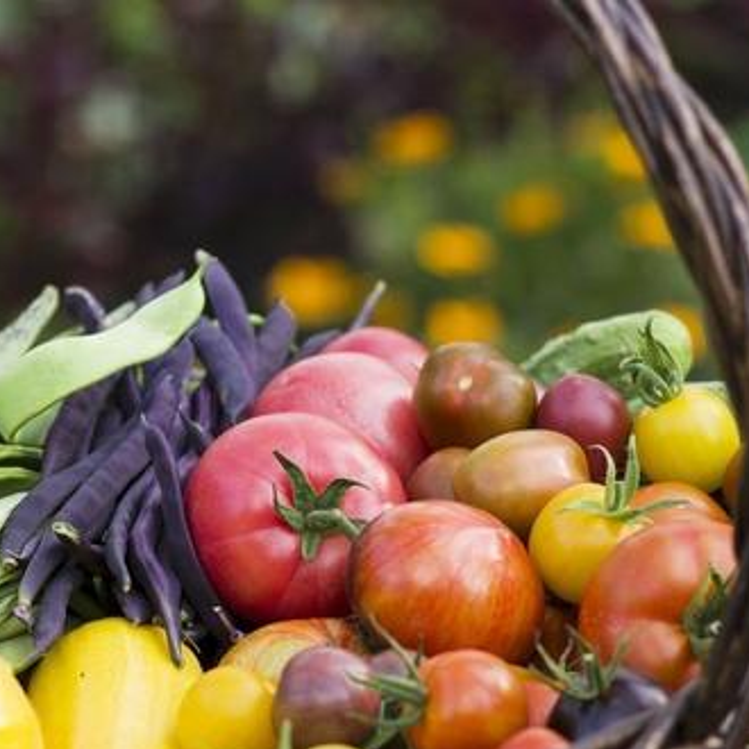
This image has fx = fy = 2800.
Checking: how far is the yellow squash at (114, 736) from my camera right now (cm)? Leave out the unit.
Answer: 94.0
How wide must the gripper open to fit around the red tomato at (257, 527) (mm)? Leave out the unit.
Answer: 78
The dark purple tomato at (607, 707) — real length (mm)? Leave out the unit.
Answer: 37
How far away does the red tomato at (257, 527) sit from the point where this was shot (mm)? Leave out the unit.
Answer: 1011
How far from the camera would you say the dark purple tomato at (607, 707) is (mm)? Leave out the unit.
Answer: 883
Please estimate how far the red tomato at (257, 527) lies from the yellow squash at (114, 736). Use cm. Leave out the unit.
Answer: 11.0
